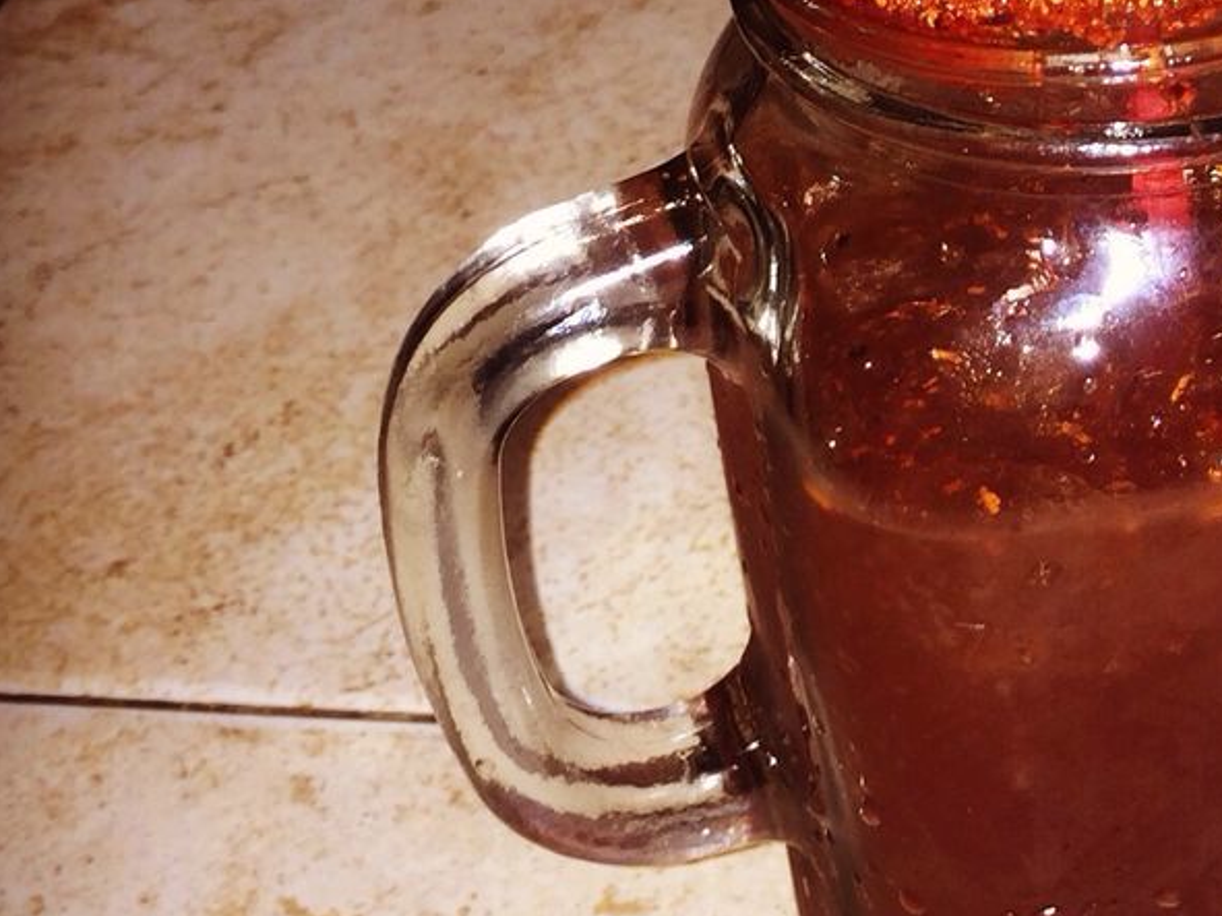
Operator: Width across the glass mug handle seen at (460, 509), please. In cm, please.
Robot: 3.7 centimeters
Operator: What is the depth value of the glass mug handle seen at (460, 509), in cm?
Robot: 40.2 centimeters
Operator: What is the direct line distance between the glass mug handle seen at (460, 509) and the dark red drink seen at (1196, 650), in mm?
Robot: 75 millimeters
